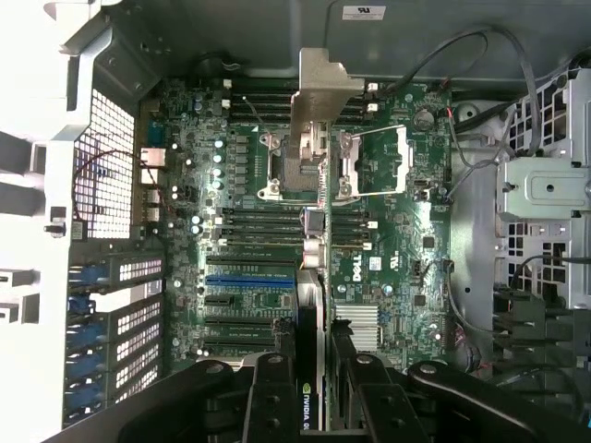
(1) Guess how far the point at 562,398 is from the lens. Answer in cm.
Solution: 27.7 cm
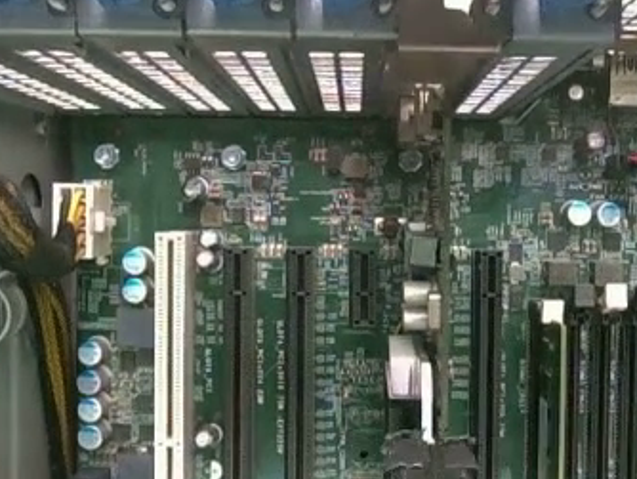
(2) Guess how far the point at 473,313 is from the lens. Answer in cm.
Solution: 24.6 cm
